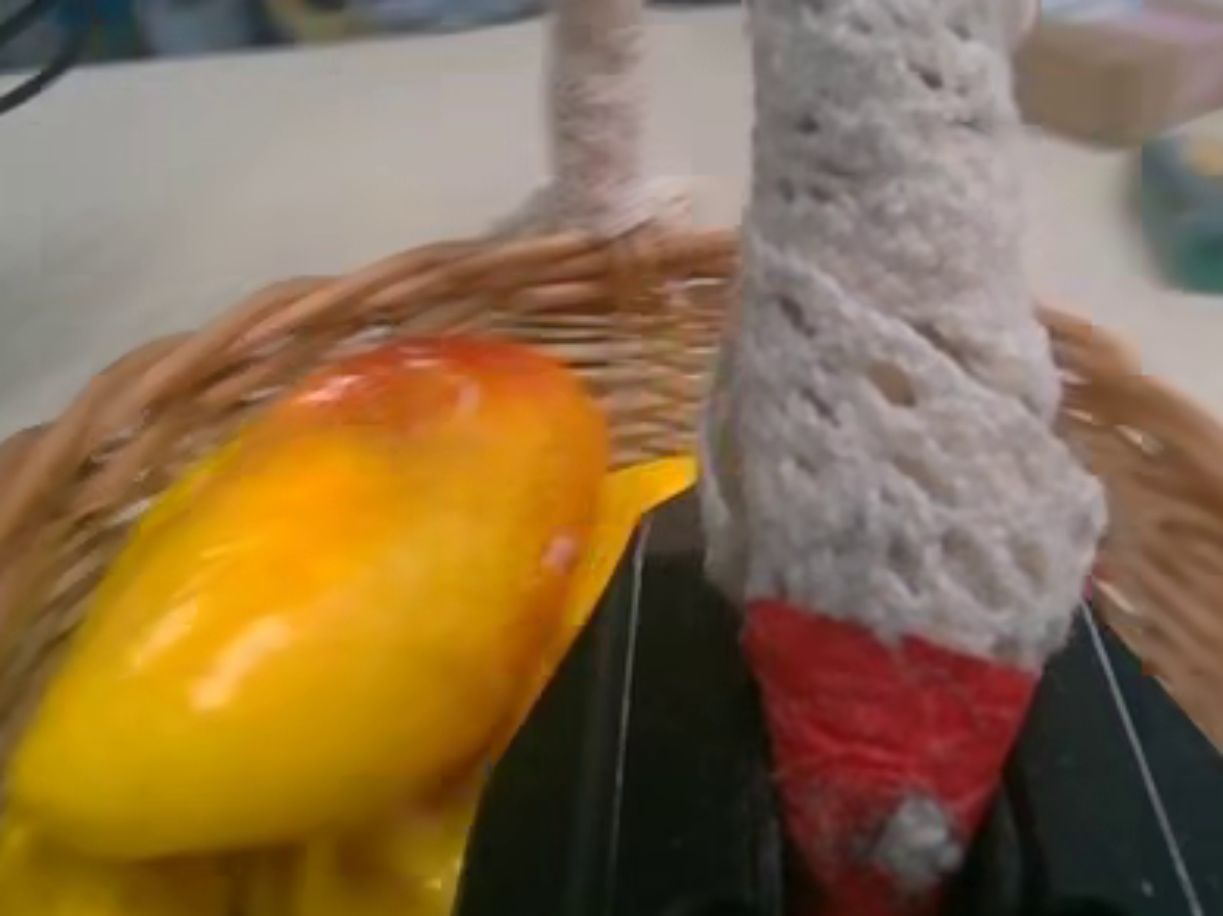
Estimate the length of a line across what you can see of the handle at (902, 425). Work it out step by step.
Real span ~ 1.8 cm
Opposite edges: (708, 425), (1055, 425)
Span in the image = 1055 - 708 = 347 px
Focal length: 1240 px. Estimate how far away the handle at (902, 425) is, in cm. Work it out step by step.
Depth = focal length * real span / span in the image = 1240 * 1.8 / 347 = 6.4 cm
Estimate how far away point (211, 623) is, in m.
0.147
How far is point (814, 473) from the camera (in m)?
0.061
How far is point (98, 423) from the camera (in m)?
0.192
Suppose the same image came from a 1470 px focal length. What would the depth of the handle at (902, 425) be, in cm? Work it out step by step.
Depth = focal length * real span / span in the image = 1470 * 1.8 / 347 = 7.6 cm
